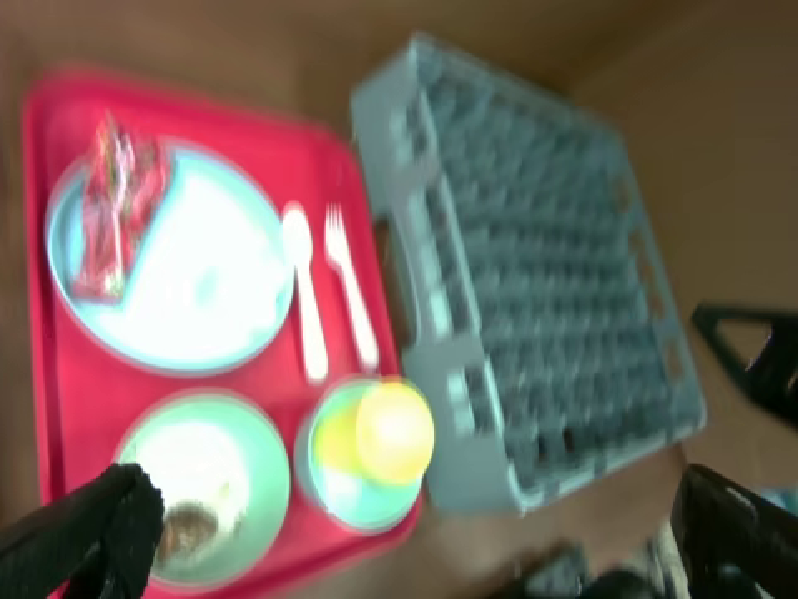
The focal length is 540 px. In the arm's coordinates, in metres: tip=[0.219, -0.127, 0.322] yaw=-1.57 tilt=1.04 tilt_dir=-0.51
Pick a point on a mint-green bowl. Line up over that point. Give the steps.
Mint-green bowl: at (218, 410)
Where the gripper would land: (65, 513)
Gap right in the image ≈ 0.076 m
Gap up in the image ≈ 0.071 m
Image right, in the arm's axes = (cos(yaw), sin(yaw)) = (cos(-1.57), sin(-1.57)) = (0.001, -1.000)
Image up, in the arm's axes = (-sin(yaw), cos(yaw)) = (1.000, 0.001)
Move = gap right * image right + gap up * image up = 0.076 * (0.001, -1.000) + 0.071 * (1.000, 0.001) = (0.071, -0.076) m
Target = tip + move = (0.219, -0.127) + (0.071, -0.076) = (0.290, -0.203) m
Length of the move = sqrt(0.071^2 + (-0.076)^2) = 0.104 m
Lined up before moving (within 0.02 m)? 0.104 >= 0.02, so no
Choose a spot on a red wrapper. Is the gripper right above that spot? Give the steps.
Red wrapper: at (128, 158)
Where the gripper would land: (65, 513)
Gap right in the image ≈ -0.019 m (measured parallel to the ground, though from here the point appears right of the landing spot)
Gap up in the image ≈ 0.247 m
Image right, in the arm's axes = (cos(yaw), sin(yaw)) = (cos(-1.57), sin(-1.57)) = (0.001, -1.000)
Image up, in the arm's axes = (-sin(yaw), cos(yaw)) = (1.000, 0.001)
Move = gap right * image right + gap up * image up = -0.019 * (0.001, -1.000) + 0.247 * (1.000, 0.001) = (0.247, 0.019) m
Target = tip + move = (0.219, -0.127) + (0.247, 0.019) = (0.466, -0.108) m
Length of the move = sqrt(0.247^2 + 0.019^2) = 0.248 m
Lined up (within 0.02 m)? 0.248 >= 0.02, so no
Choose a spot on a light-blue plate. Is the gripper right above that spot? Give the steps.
Light-blue plate: at (195, 318)
Where the gripper would land: (65, 513)
Gap right in the image ≈ 0.057 m
Gap up in the image ≈ 0.144 m
Image right, in the arm's axes = (cos(yaw), sin(yaw)) = (cos(-1.57), sin(-1.57)) = (0.001, -1.000)
Image up, in the arm's axes = (-sin(yaw), cos(yaw)) = (1.000, 0.001)
Move = gap right * image right + gap up * image up = 0.057 * (0.001, -1.000) + 0.144 * (1.000, 0.001) = (0.144, -0.057) m
Target = tip + move = (0.219, -0.127) + (0.144, -0.057) = (0.363, -0.184) m
Length of the move = sqrt(0.144^2 + (-0.057)^2) = 0.155 m
Lined up (within 0.02 m)? 0.155 >= 0.02, so no
